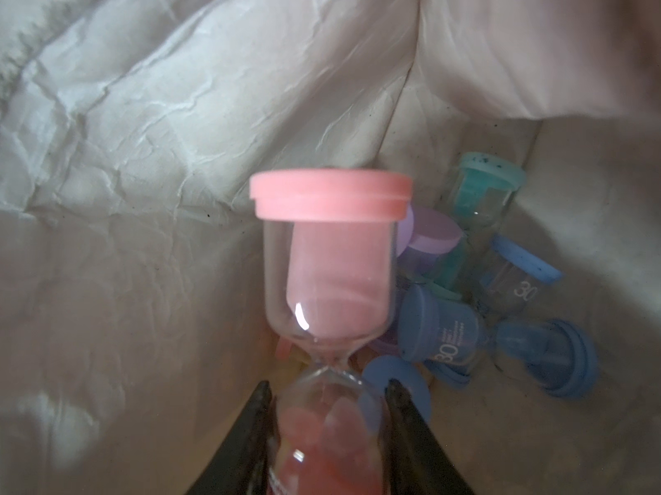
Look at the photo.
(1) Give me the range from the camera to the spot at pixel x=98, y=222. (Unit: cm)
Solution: About 11.0 cm
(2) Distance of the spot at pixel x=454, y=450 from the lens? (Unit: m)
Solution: About 0.203 m
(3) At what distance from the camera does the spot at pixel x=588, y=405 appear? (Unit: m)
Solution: About 0.168 m
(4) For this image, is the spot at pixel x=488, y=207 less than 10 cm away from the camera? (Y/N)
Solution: N
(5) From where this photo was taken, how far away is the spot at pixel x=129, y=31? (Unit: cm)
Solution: About 6.9 cm
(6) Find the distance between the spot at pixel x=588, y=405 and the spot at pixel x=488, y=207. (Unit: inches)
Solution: About 5.0 in
